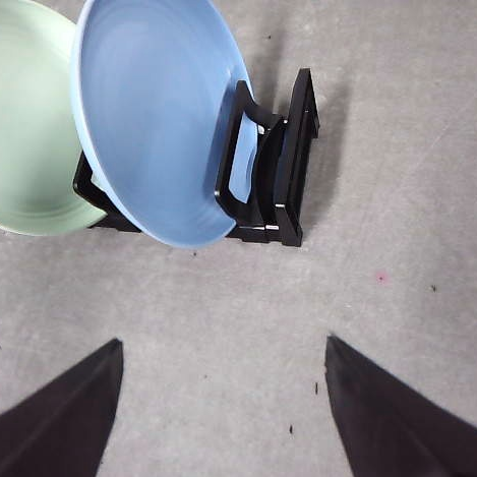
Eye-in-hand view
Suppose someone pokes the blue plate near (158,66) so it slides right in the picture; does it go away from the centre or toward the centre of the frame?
toward the centre

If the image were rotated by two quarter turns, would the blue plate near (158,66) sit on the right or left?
right

